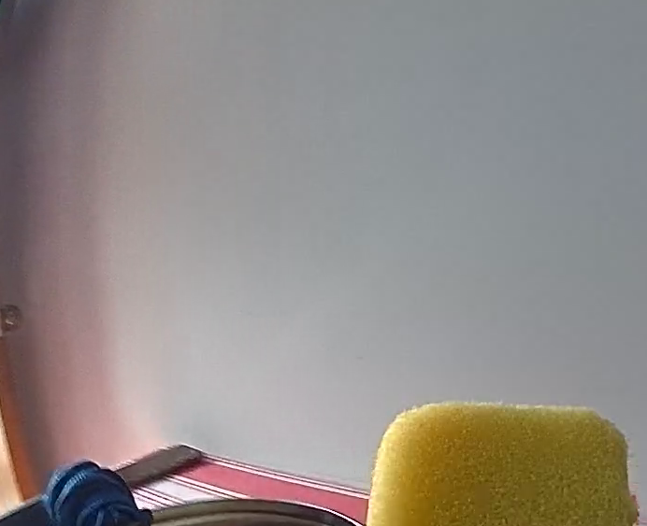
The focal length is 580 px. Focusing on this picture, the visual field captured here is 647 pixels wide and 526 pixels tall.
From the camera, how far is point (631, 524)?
88 mm

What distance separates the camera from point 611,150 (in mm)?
408

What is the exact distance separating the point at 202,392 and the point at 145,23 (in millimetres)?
539

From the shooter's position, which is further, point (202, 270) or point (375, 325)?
point (202, 270)

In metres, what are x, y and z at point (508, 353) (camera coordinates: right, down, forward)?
(0.157, 0.076, 0.467)

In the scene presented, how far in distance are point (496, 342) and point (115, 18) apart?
0.787 metres

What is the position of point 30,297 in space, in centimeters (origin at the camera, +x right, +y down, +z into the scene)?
(-58.3, 3.2, 102.9)

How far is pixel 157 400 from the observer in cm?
78.2

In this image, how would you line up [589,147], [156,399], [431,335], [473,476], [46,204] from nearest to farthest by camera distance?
1. [473,476]
2. [589,147]
3. [431,335]
4. [156,399]
5. [46,204]

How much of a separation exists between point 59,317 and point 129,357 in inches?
9.25

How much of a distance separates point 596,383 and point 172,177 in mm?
565

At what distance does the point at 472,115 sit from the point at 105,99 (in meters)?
0.617

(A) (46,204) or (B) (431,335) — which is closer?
(B) (431,335)

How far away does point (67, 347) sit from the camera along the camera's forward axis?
3.087ft

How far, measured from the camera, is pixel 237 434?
0.683m

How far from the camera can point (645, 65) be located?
387 millimetres

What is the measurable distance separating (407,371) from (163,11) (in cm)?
61.7

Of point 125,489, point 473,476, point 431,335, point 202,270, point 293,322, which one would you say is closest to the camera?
point 473,476

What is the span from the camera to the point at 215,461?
692mm

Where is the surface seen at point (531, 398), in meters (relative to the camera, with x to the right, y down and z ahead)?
(0.176, 0.114, 0.455)

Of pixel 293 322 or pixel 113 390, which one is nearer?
pixel 293 322

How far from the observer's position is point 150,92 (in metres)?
0.770

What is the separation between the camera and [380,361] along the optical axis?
21.59 inches
